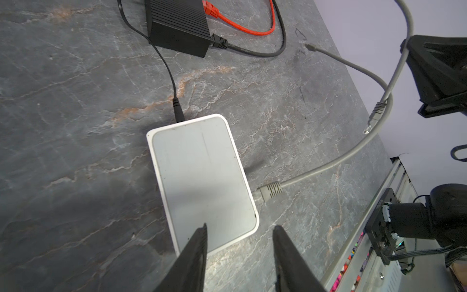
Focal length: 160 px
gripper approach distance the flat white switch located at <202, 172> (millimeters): 58
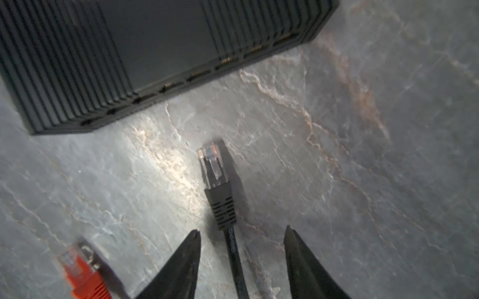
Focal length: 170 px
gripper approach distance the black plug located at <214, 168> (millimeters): 16
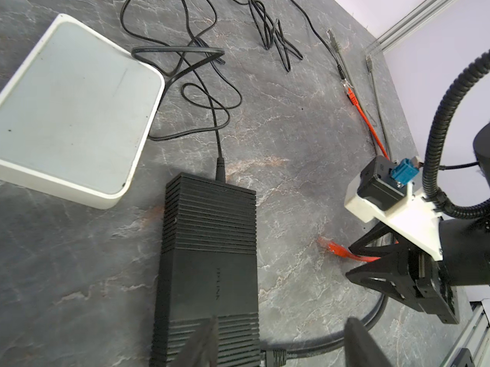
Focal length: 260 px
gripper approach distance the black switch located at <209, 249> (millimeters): 82
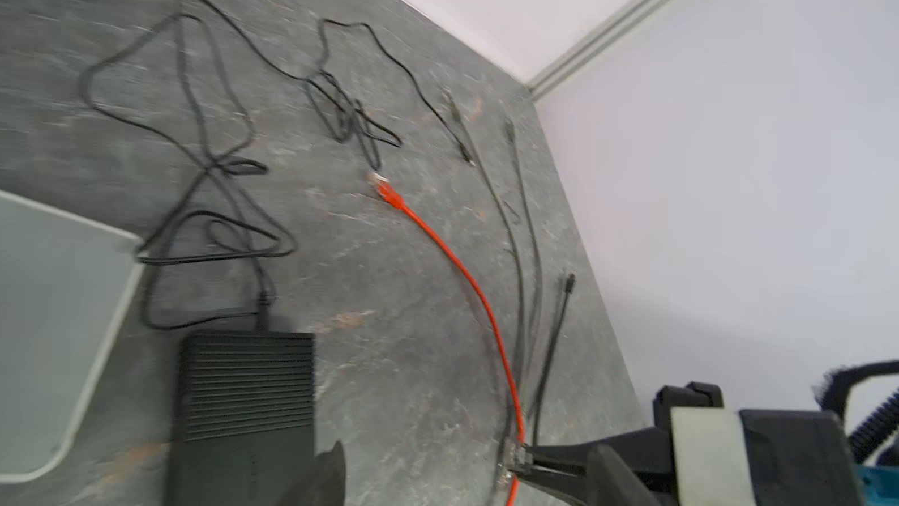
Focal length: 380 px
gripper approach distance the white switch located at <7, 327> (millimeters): 66
